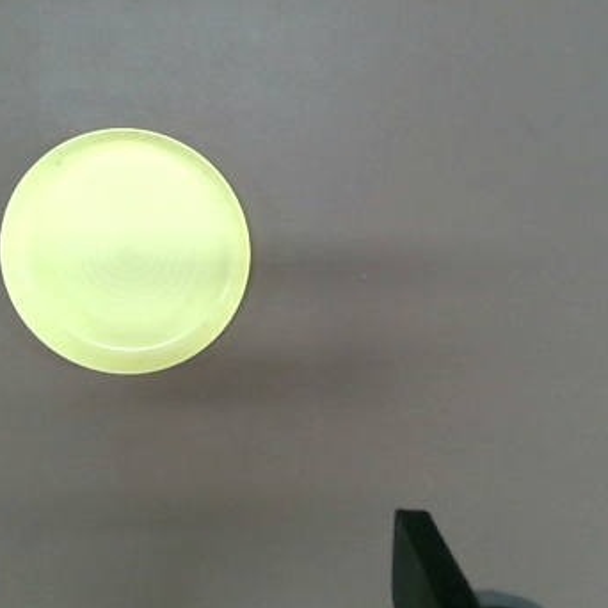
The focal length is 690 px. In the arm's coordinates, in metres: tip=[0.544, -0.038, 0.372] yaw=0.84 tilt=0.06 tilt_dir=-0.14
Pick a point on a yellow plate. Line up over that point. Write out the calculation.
Yellow plate: pixel (125, 239)
Where the gripper would land: (207, 270)
Error right in the image ≈ -0.062 m
Error up in the image ≈ 0.025 m
Image right, in the arm's axes = (cos(yaw), sin(yaw)) = (cos(0.84), sin(0.84)) = (0.667, 0.745)
Image up, in the arm's axes = (-sin(yaw), cos(yaw)) = (-0.745, 0.667)
Move = error right × image right + error up × image up = -0.062 × (0.667, 0.745) + 0.025 × (-0.745, 0.667) = (-0.060, -0.030) m
New position = tip + move = (0.544, -0.038) + (-0.060, -0.030) = (0.484, -0.068) m
Length of the move = √((-0.060)² + (-0.030)²) = 0.067 m
Lined up before the move (within 0.02 m)? 0.067 ≥ 0.02, so no
